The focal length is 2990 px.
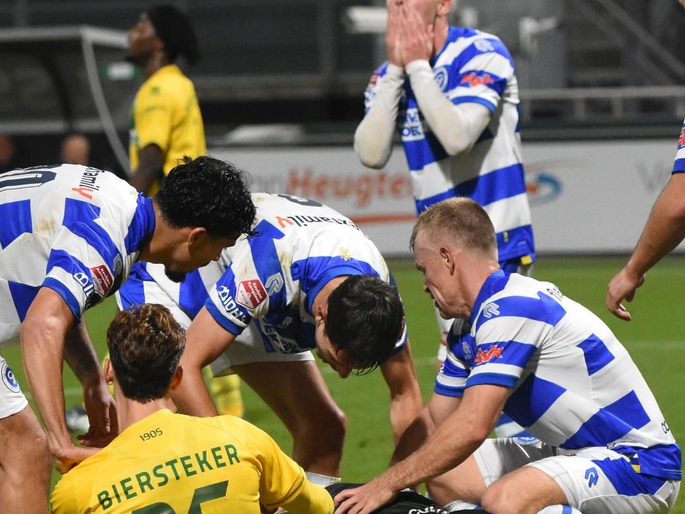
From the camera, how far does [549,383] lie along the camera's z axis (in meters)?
10.0

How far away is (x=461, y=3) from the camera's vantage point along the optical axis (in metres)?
48.1

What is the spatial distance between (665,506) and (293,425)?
9.98 ft

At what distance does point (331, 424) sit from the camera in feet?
41.9

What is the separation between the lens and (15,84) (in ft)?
151

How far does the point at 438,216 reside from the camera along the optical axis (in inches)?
395

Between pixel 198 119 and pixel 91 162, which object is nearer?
pixel 198 119

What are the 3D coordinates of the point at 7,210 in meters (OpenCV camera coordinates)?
(-1.01, -0.14, 9.06)

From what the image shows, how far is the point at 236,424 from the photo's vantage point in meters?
8.46

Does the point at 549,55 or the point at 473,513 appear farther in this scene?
the point at 549,55

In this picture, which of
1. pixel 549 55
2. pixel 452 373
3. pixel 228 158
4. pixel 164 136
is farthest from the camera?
pixel 549 55

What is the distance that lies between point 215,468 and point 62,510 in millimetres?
437

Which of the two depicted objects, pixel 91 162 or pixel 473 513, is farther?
pixel 91 162

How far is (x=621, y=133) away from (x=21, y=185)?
31309 millimetres

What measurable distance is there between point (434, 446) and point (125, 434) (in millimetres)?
1238

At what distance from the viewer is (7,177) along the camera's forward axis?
9.47m

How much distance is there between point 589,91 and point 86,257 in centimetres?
3487

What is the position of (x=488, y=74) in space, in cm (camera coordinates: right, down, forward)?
(65, -81, 1326)

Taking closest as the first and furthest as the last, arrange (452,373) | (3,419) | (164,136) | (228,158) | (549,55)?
1. (3,419)
2. (452,373)
3. (164,136)
4. (228,158)
5. (549,55)

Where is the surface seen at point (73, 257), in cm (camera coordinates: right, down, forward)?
(-78, 0, 870)

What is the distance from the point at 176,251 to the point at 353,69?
40.1 metres

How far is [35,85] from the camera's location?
45.9 metres

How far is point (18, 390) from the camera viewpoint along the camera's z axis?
358 inches
